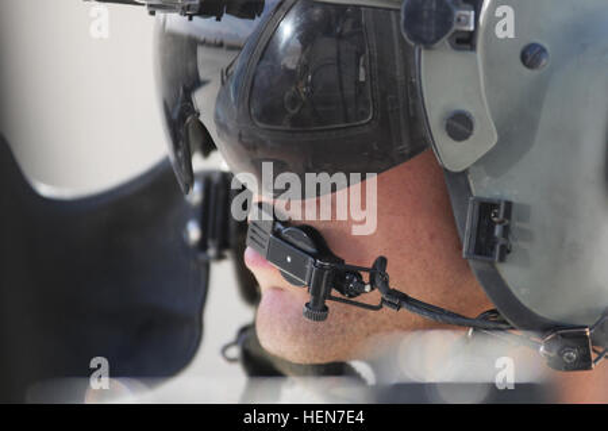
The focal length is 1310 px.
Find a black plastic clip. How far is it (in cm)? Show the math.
Pixel: (488, 230)
Opposite edges: (484, 260), (491, 199)
Size in the image = √((491 − 484)² + (260 − 199)²) = 61 px
Physical size ≈ 2.7 cm
Distance = focal length × physical size ÷ size in the image = 1310 × 2.7 ÷ 61 = 58.0 cm
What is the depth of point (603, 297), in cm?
58.3
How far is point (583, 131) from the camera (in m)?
0.570
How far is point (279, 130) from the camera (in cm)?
60.4
